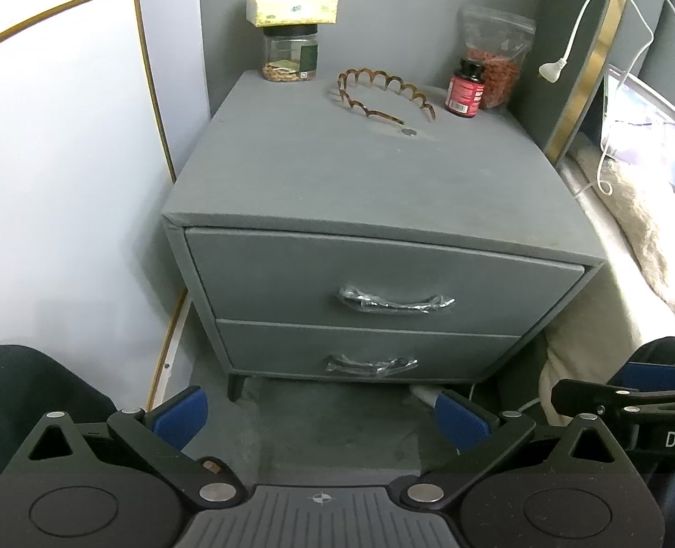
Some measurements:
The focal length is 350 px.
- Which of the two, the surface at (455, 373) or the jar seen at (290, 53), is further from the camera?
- The surface at (455, 373).
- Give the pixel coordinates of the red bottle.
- (465, 87)
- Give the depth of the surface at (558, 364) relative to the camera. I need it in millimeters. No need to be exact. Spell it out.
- Four hundred seventy-two millimetres.
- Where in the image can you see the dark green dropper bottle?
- No dark green dropper bottle in this image.
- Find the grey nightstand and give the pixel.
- (361, 174)
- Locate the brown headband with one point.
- (382, 92)
